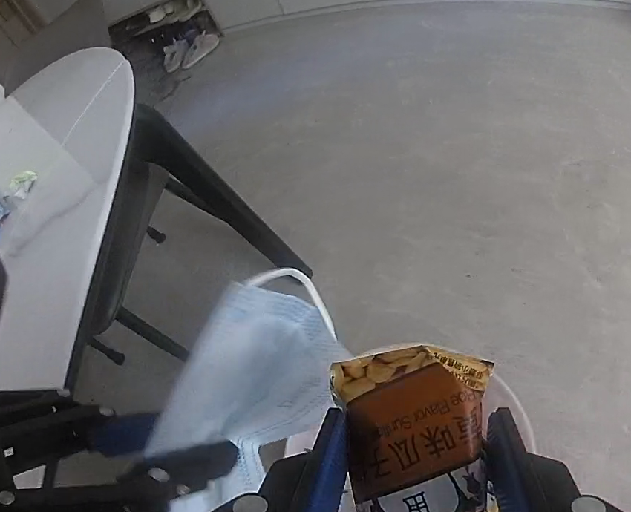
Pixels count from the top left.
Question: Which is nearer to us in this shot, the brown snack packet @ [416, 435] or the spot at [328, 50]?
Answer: I'd say the brown snack packet @ [416, 435].

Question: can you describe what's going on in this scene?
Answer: two dark grippers are reaching into view, one with a brown snack packet between its jaws and the other by a light blue face mask, with a pale round container below the packet. on the left there's a white-topped table with a dark chair tucked by it, standing on a plain grey floor. some shoes sit on a low shelf in the background.

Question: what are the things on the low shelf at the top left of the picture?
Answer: they look like pairs of shoes.

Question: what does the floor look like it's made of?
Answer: smooth grey concrete or something similar

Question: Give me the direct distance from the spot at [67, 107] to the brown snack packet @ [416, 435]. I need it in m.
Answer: Roughly 0.71 m in a straight line.

